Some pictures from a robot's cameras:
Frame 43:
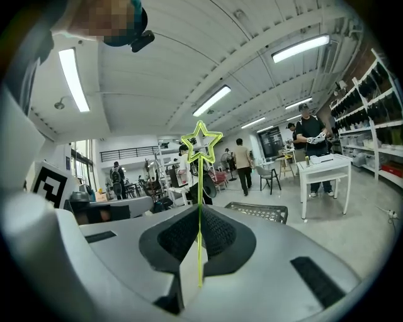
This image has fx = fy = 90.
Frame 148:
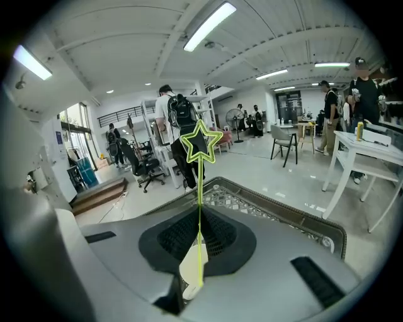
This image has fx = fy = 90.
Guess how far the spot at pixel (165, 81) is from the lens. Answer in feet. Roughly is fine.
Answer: About 8 ft.
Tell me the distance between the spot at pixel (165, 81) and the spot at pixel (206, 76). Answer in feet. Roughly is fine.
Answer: About 5 ft.
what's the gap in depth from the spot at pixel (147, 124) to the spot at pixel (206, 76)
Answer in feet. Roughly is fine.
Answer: About 4 ft.
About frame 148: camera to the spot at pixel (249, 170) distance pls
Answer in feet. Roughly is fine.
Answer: About 5 ft.
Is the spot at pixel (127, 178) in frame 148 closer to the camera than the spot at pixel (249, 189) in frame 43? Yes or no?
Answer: Yes.
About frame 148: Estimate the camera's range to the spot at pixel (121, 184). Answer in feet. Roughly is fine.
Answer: About 6 ft.
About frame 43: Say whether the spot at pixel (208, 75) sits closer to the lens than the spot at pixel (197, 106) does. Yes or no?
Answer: Yes.
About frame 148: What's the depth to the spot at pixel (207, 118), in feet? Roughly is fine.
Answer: About 10 ft.
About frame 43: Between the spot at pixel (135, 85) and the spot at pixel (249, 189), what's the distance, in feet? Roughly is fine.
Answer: About 13 ft.
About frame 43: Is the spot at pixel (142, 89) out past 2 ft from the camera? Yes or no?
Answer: Yes.
